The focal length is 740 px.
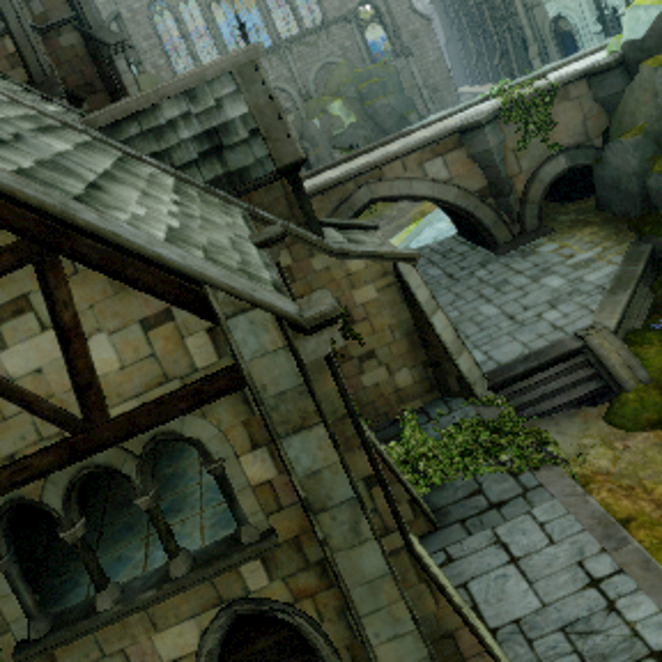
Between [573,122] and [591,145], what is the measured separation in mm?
1092

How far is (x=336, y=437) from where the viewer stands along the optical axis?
927cm

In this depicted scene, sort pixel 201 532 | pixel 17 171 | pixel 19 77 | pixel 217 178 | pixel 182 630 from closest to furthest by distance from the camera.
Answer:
pixel 17 171 < pixel 182 630 < pixel 201 532 < pixel 217 178 < pixel 19 77

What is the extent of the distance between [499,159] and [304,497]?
20.3 m

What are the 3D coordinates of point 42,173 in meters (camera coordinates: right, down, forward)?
(-4.08, -2.22, 9.79)

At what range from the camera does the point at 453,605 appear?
10.3 m

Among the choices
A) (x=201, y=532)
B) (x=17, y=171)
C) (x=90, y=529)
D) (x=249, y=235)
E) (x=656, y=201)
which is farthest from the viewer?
(x=656, y=201)

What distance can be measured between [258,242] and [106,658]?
6.80 m

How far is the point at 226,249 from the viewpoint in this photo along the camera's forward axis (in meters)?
11.4

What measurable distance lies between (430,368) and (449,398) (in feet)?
2.89

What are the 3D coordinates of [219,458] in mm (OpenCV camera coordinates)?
(-1403, 1490, 9299)

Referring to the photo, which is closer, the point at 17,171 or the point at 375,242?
the point at 17,171

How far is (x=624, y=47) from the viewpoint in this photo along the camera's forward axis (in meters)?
26.5

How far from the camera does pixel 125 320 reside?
855 centimetres

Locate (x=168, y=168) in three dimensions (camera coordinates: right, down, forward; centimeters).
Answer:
(-389, -390, 1689)

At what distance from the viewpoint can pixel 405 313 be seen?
1933 cm

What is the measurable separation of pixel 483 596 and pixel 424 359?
6999 mm

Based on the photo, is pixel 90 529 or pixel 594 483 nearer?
pixel 90 529

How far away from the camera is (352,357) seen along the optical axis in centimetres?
1942

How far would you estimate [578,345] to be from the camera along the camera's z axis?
20.1 m

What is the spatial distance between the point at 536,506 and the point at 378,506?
659 cm

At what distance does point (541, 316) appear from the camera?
22.4 meters

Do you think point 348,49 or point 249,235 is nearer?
point 249,235
